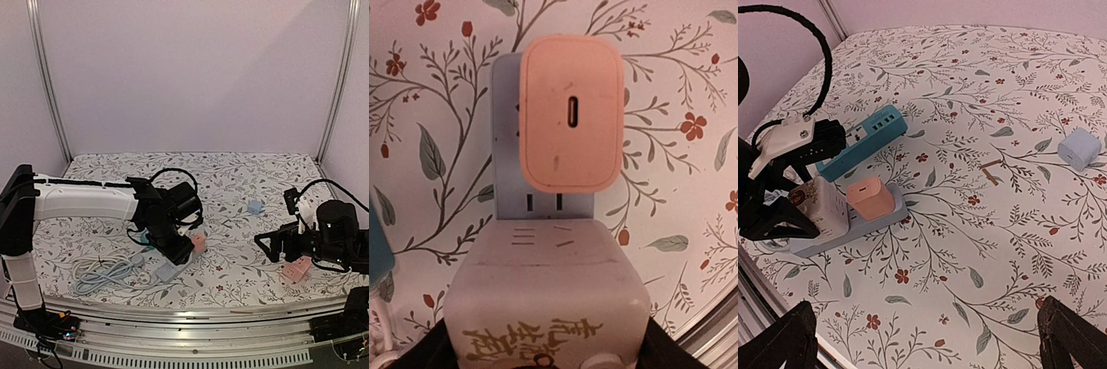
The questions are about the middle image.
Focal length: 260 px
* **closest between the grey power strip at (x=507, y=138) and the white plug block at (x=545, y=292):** white plug block
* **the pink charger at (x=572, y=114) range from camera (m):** 0.07
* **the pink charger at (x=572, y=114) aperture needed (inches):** 1
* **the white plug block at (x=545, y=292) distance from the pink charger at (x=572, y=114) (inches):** 2
